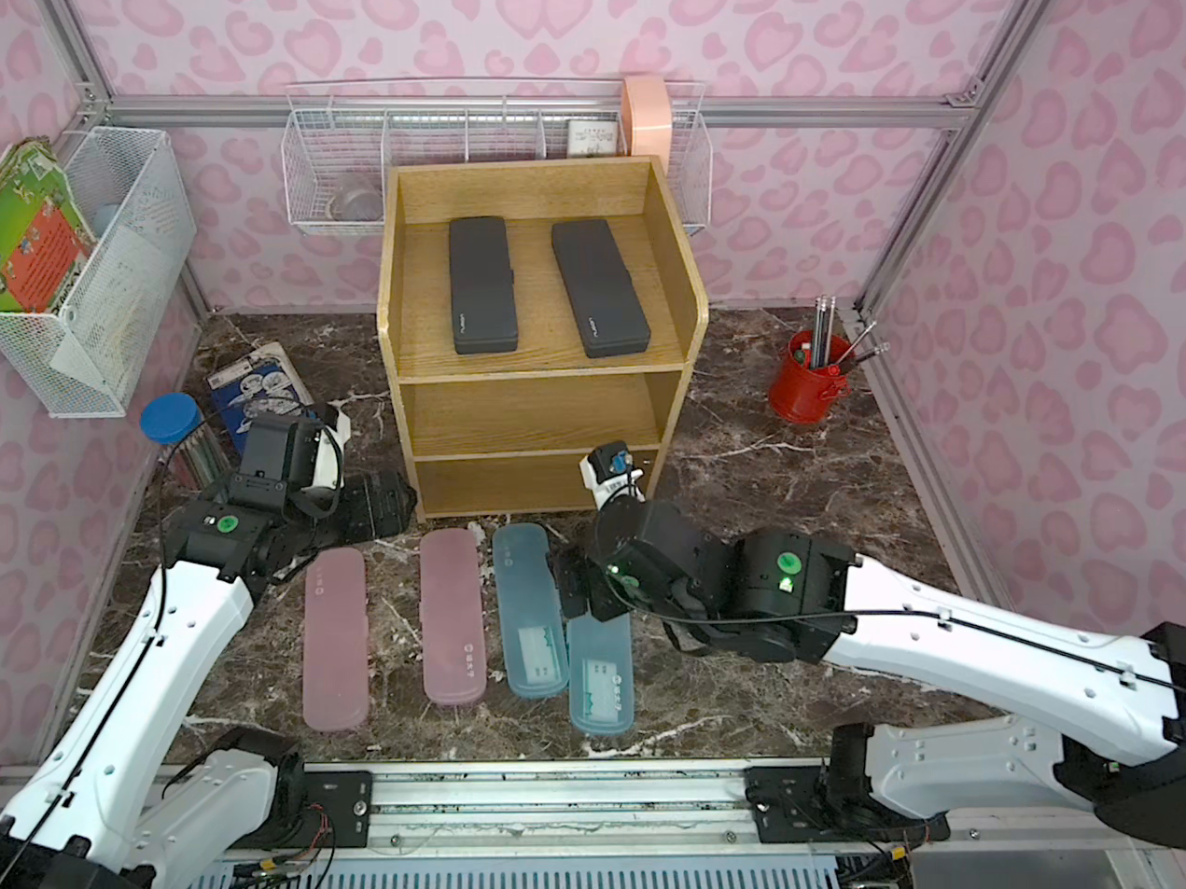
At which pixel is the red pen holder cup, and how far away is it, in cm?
(809, 379), 102.7 cm
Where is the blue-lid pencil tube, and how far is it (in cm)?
(192, 457), 87.5 cm
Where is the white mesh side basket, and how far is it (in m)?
(85, 356), 0.736 m
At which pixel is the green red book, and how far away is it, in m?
(21, 241), 0.733 m
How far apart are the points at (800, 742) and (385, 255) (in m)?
0.716
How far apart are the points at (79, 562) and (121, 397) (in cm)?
27.6
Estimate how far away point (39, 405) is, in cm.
80.3
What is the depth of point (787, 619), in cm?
45.4
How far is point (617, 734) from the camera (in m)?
0.799
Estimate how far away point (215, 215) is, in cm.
113.4
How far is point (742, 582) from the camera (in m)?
0.487
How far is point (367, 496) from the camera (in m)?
0.690
